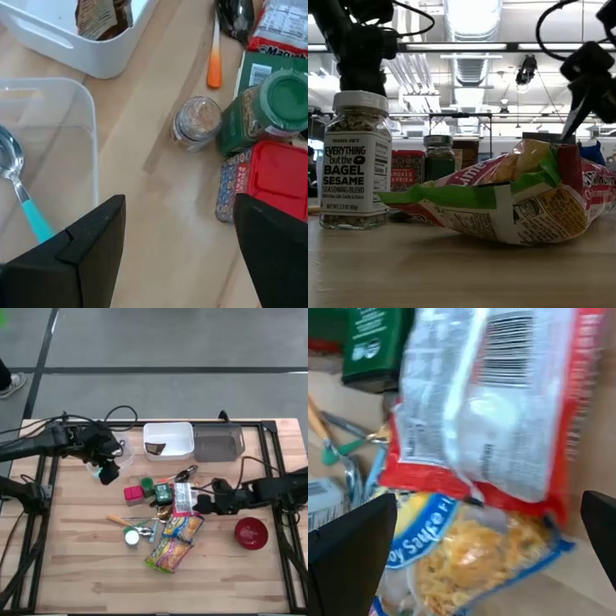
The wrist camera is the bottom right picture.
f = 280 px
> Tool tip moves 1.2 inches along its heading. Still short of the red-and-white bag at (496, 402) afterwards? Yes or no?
no
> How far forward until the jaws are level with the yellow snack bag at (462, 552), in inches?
approximately 1 inch
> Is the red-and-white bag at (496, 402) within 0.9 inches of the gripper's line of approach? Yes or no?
no
